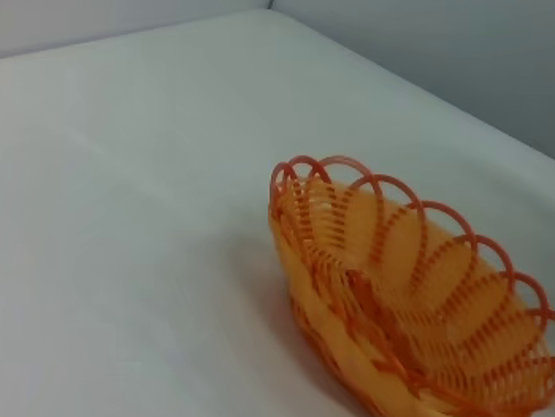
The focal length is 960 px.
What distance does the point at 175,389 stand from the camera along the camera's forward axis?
36.8 cm

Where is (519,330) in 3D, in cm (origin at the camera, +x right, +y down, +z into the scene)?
(10.9, 5.5, 43.7)

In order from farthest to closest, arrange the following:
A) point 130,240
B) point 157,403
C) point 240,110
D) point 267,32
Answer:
1. point 267,32
2. point 240,110
3. point 130,240
4. point 157,403

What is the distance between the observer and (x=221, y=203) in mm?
511

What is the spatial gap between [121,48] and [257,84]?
0.100 metres

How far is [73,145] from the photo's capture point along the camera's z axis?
0.502 m

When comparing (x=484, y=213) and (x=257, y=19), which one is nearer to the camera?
(x=484, y=213)

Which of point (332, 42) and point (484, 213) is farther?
point (332, 42)

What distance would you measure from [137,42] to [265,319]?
294 millimetres

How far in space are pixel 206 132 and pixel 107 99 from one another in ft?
0.203

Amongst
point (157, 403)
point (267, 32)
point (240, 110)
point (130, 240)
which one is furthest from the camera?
point (267, 32)

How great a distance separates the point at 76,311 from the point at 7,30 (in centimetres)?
23.3

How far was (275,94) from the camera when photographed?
0.680 m

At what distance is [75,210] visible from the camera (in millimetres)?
448

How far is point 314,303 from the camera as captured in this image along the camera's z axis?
1.322ft

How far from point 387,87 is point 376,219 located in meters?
0.326

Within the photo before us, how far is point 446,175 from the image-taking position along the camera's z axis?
2.212 ft

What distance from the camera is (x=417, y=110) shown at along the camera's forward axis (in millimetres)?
772

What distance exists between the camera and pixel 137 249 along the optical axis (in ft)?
1.444

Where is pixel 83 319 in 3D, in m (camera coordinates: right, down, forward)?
(-0.077, 0.044, 0.382)

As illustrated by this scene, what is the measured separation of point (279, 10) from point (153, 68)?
29.0cm

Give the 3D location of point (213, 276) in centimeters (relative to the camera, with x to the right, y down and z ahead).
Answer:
(-3.0, 3.2, 44.7)

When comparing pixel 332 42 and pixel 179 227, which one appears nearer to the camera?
pixel 179 227
